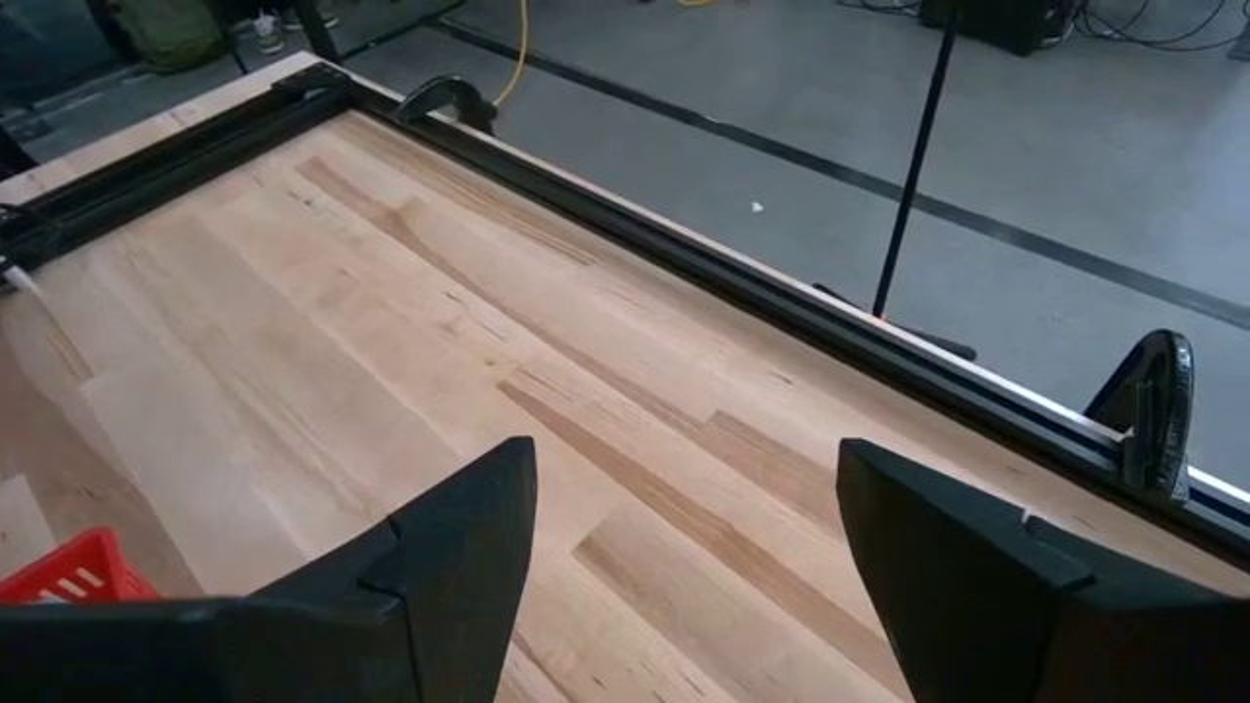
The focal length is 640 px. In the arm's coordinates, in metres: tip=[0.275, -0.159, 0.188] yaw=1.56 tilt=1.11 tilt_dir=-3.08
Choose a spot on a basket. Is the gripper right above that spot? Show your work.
Basket: pixel (84, 575)
Spot straight below the gripper: below the picture
Error right in the picture ~ -0.276 m
Error up in the picture ~ 0.053 m
Picture right, in the arm's axes = (cos(yaw), sin(yaw)) = (cos(1.56), sin(1.56)) = (0.011, 1.000)
Picture up, in the arm's axes = (-sin(yaw), cos(yaw)) = (-1.000, 0.011)
Move = error right * picture right + error up * picture up = -0.276 * (0.011, 1.000) + 0.053 * (-1.000, 0.011) = (-0.056, -0.275) m
Goal = tip + move = (0.275, -0.159) + (-0.056, -0.275) = (0.219, -0.434) m
Distance to move = sqrt((-0.056)**2 + (-0.275)**2) = 0.281 m
Lined up (within 0.02 m)? 0.281 >= 0.02, so no
